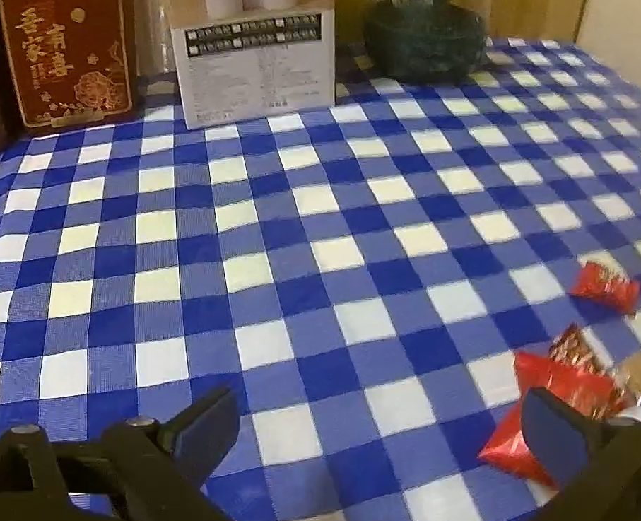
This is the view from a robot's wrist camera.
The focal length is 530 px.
Need depth of the checked cloth at (x=253, y=258) from the camera. In mm, please. Number only.
Answer:
317
Is the spot at pixel (x=360, y=133) nearer to the point the photo was taken from than the spot at pixel (x=48, y=212)? Answer yes or no.
Answer:
No.
What's the z-distance of the spot at pixel (x=485, y=423) from the camera? In mm, please. Number only.
Answer:
231
Need to know how much deeper the spot at pixel (x=299, y=95) is than the spot at pixel (x=63, y=428). In mm, please. Number only.
Answer:
210
Not the pixel distance, the real one: how far is the spot at pixel (x=30, y=22) from the spot at pixel (x=48, y=212)? In mm, please. Number only.
Answer:
164
